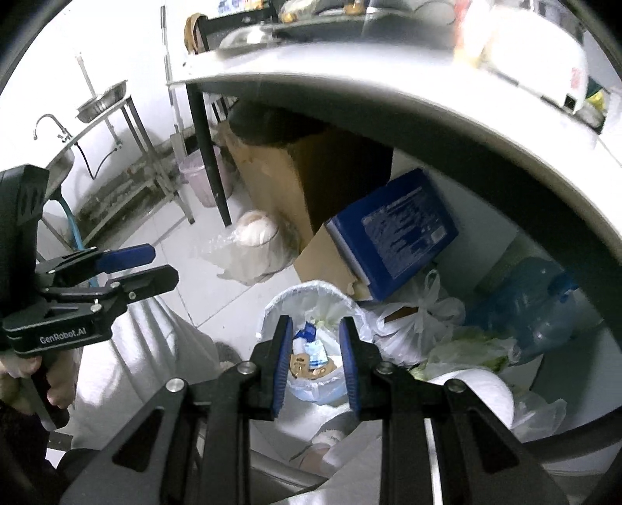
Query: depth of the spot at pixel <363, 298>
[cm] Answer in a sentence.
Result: The spot at pixel <363, 298> lies at roughly 47 cm from the camera.
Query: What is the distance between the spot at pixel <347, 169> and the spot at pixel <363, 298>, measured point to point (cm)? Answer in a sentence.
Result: A straight line from the spot at pixel <347, 169> to the spot at pixel <363, 298> would be 38 cm long.
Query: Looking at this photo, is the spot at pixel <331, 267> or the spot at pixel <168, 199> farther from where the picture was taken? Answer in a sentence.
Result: Depth comparison of the spot at pixel <331, 267> and the spot at pixel <168, 199>: the farther is the spot at pixel <168, 199>.
